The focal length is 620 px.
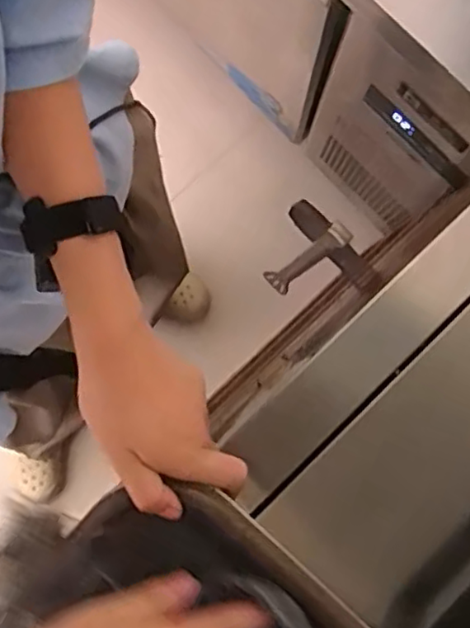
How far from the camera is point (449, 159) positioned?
76.5 centimetres

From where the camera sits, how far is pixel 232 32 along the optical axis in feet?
3.357

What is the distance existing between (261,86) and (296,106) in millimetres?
93

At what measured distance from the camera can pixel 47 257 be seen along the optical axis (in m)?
0.373

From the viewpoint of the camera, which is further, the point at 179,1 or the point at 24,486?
the point at 24,486

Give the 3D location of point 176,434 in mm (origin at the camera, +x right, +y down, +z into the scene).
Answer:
(-35, 67, 379)

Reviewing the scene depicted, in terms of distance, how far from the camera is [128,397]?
36.0 centimetres

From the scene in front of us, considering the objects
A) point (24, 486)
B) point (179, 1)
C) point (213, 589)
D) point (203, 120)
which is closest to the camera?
point (213, 589)

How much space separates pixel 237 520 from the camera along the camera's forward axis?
39.0 centimetres

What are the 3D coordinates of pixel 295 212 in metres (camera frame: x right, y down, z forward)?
(0.068, -0.117, 0.684)

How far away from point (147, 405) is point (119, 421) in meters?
0.017

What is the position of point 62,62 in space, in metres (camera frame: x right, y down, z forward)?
(-0.100, -0.146, 0.336)

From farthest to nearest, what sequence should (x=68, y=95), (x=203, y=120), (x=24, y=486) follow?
(x=203, y=120) > (x=24, y=486) > (x=68, y=95)

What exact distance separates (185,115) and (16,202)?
3.876 feet

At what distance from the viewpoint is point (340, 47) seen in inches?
29.12

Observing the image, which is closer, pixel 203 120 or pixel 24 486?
pixel 24 486

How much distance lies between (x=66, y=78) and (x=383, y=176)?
3.086 feet

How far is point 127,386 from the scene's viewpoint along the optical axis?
35.9 cm

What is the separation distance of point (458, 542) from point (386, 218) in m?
0.762

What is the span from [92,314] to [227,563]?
16.3 centimetres

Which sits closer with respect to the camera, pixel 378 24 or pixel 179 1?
pixel 378 24

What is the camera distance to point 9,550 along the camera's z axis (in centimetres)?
36.8

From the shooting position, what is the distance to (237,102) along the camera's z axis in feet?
4.652
